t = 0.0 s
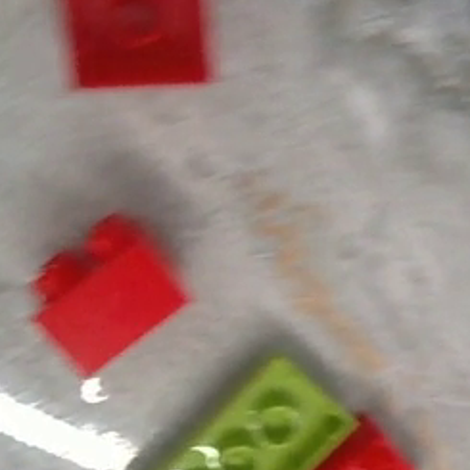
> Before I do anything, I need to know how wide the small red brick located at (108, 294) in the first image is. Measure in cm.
~3 cm
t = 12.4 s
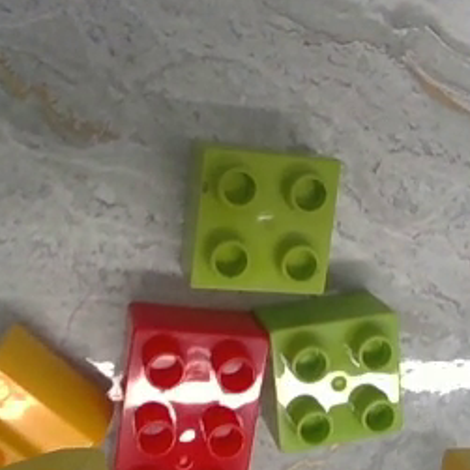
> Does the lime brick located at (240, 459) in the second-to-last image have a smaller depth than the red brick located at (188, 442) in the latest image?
No
